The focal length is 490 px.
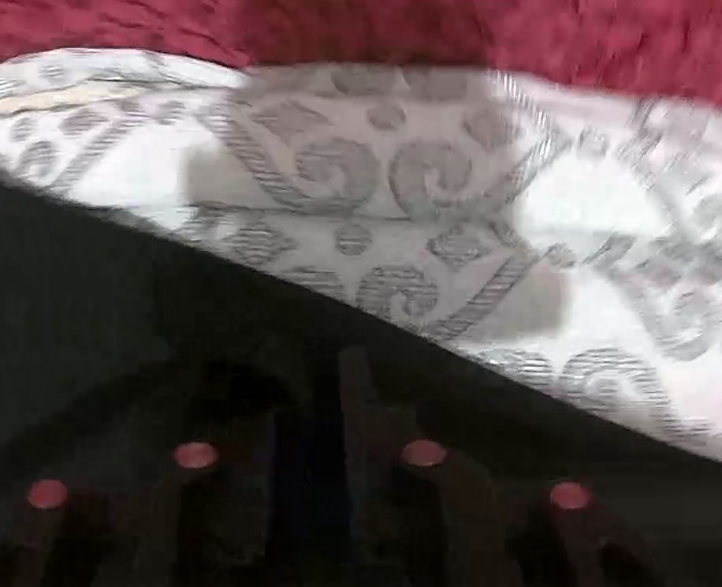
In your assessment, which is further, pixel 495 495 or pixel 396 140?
pixel 396 140

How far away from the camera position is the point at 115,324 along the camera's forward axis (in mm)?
125

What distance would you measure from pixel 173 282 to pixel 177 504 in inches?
2.93

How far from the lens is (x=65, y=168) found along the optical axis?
0.131m

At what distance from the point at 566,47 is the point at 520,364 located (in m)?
0.095

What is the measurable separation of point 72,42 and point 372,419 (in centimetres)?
15.0

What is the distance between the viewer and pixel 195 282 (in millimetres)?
128

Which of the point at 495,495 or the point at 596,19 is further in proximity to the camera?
the point at 596,19

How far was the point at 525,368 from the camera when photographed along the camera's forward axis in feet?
0.425

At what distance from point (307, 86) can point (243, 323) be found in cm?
7.3

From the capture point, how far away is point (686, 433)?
0.420ft

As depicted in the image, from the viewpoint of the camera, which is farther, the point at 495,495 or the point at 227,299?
the point at 227,299

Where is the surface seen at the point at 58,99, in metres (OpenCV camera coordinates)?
(-0.104, -0.066, 0.135)

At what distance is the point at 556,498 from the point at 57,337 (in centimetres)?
13.4

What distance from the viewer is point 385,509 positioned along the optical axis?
0.249ft

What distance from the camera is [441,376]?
0.127 m

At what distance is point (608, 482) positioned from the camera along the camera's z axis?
119 millimetres

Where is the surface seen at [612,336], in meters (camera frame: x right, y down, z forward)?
(0.075, 0.014, 0.132)

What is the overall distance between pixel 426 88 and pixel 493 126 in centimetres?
2.3

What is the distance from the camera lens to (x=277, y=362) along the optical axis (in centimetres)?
12.2

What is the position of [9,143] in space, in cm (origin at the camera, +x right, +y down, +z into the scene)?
(-12.3, -5.1, 13.2)
